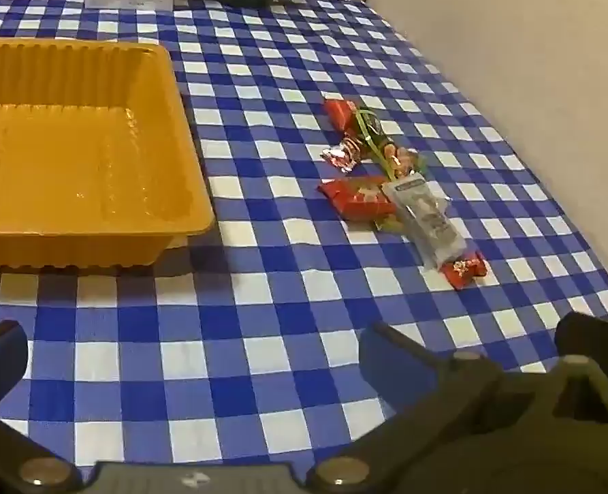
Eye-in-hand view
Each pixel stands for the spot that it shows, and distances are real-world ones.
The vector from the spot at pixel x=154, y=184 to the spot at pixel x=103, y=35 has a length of 31.7 cm.
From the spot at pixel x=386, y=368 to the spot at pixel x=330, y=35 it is 70.9 cm.
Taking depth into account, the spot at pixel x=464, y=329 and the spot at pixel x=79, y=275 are 29.6 cm apart.
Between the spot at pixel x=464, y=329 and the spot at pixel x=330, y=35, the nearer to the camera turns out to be the spot at pixel x=464, y=329.
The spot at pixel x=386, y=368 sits 12.5 cm from the camera.
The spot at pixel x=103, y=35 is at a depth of 57.4 cm.
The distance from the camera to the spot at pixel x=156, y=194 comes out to 38.3 cm.
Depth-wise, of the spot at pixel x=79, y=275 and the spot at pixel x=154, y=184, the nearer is the spot at pixel x=79, y=275.
